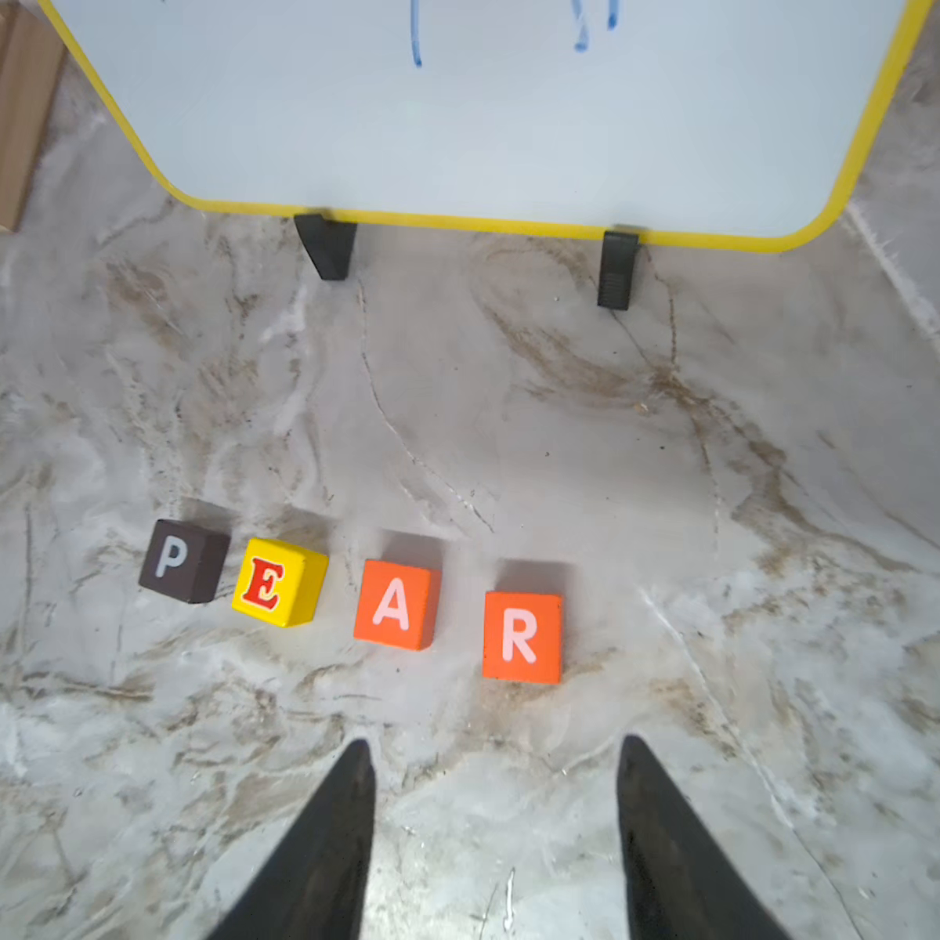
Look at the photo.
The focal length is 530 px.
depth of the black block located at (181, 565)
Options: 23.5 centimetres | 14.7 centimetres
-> 23.5 centimetres
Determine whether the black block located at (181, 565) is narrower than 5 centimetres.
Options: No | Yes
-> Yes
